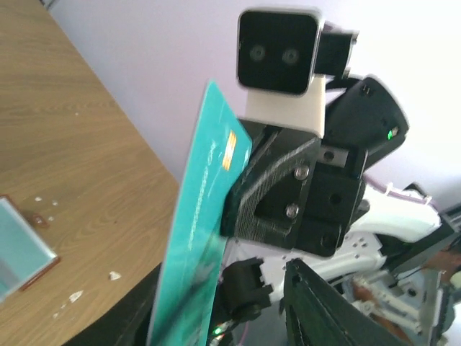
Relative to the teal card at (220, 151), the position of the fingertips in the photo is lower.
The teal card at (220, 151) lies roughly 44 millimeters from the fingertips.
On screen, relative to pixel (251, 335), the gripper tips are higher.
